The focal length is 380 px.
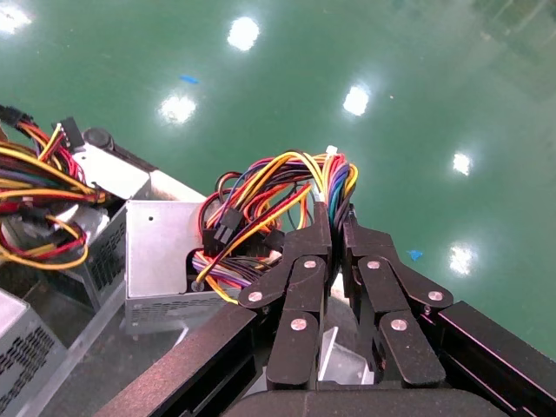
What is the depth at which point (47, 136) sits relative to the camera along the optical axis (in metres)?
0.30

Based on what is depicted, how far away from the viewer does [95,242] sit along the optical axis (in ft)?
0.96

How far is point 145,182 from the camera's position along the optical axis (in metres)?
0.33

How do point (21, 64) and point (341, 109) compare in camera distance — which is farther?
point (341, 109)

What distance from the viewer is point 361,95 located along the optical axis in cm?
202.7

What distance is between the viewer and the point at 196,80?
1681 mm

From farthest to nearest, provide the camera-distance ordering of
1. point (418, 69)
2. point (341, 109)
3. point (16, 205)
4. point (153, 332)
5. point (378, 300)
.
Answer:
1. point (418, 69)
2. point (341, 109)
3. point (153, 332)
4. point (16, 205)
5. point (378, 300)

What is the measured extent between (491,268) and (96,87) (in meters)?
1.79

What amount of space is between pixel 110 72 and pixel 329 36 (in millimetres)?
1276

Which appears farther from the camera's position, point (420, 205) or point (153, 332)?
point (420, 205)

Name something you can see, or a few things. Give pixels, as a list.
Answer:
- metal box (160, 252)

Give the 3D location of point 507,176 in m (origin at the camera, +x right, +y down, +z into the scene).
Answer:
(1.319, -0.183, 2.067)

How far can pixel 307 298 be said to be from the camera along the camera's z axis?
0.10 meters

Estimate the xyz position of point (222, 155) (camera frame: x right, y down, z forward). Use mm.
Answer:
(-214, -206, 1517)

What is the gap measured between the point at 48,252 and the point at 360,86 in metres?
2.02

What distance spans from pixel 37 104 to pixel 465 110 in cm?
222.3

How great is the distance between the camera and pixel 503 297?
154.6 cm

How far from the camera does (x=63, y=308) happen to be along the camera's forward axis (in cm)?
39.6
